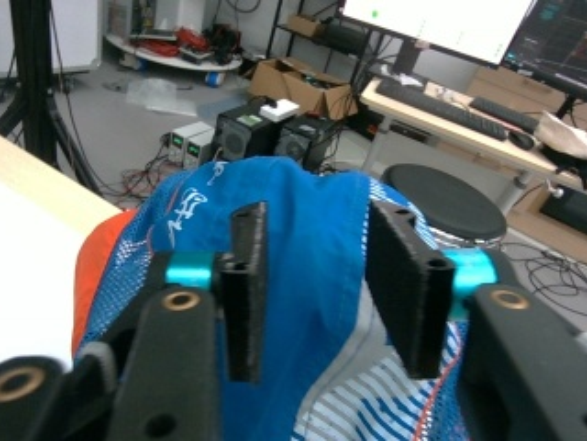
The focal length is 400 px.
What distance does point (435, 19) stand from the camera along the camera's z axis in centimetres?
140.3

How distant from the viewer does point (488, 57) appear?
4.616ft

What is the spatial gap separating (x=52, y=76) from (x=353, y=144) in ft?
6.018

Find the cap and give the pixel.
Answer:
[301,267]

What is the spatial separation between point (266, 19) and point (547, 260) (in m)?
2.562

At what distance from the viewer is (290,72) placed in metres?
2.683

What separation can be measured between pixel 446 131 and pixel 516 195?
25.13 inches

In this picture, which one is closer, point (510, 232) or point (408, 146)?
point (408, 146)

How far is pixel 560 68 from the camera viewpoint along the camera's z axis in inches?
55.44

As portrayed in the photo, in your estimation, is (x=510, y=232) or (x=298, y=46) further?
(x=298, y=46)

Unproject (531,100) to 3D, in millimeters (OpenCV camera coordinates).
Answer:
(1236, -627, 2117)

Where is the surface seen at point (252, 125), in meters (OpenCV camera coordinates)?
(-0.163, -0.370, 1.555)

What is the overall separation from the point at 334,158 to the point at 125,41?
1648 mm

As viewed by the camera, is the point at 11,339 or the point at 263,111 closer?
the point at 11,339

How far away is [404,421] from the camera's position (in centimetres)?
12.8

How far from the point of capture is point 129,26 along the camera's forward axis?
2.658 m

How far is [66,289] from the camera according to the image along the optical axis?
376 mm

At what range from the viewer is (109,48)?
2.748 m
